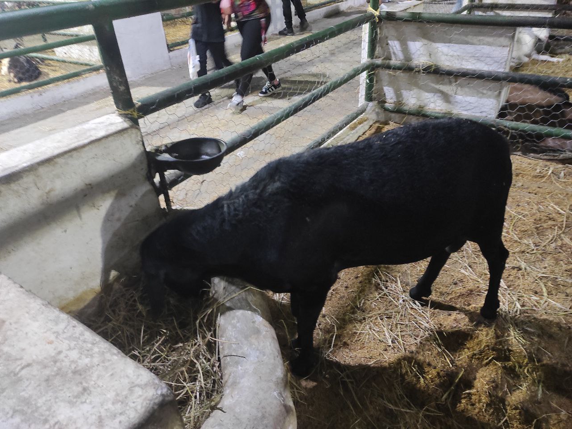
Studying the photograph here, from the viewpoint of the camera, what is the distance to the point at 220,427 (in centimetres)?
125

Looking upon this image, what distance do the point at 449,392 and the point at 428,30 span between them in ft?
11.5

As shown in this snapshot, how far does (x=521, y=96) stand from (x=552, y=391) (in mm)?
3279

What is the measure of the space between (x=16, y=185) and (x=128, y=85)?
0.63 meters

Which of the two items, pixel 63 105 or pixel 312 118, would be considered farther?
pixel 63 105

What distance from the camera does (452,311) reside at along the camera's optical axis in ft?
8.18

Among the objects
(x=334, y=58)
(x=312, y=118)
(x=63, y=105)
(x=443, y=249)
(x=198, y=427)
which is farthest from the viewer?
(x=334, y=58)

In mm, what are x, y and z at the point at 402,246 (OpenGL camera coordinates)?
(563, -158, -1908)

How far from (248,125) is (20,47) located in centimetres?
576

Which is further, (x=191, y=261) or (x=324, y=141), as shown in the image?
(x=324, y=141)

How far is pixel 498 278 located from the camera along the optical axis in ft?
7.52

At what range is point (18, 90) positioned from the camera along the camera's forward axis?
5693mm

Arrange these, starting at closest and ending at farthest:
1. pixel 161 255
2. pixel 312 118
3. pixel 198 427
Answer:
1. pixel 198 427
2. pixel 161 255
3. pixel 312 118

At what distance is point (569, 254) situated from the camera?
278cm

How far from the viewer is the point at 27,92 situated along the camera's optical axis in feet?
20.9

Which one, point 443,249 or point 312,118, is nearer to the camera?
point 443,249

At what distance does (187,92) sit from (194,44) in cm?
378

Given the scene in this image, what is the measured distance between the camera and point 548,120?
408cm

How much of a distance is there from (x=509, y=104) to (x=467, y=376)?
3193mm

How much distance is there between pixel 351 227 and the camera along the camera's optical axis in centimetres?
178

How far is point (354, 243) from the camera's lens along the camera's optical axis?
6.02ft

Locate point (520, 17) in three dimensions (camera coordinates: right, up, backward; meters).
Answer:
(1.93, 1.62, -3.24)

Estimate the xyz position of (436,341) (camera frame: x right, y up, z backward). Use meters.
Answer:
(0.89, -0.75, -2.31)
